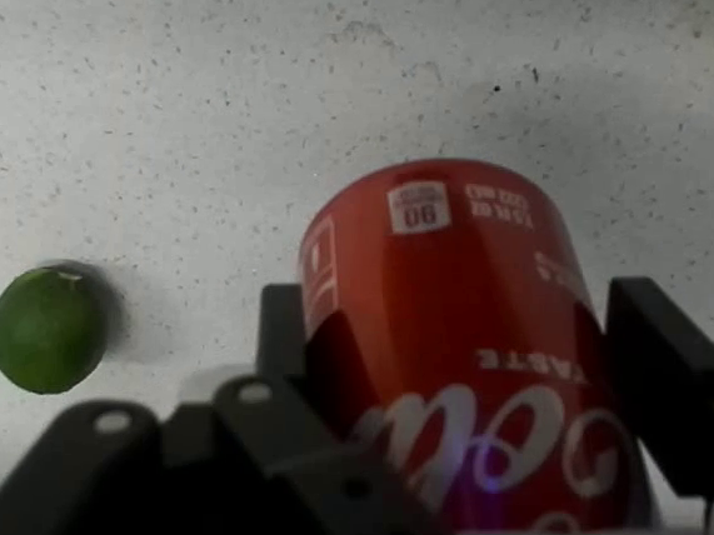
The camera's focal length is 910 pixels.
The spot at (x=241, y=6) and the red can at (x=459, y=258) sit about 25 centimeters from each other.
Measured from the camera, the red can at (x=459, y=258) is 15 centimeters away.
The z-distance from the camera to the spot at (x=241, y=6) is 37 centimeters.
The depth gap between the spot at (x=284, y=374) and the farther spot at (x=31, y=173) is 29 centimeters.
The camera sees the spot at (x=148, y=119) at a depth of 41 centimeters.
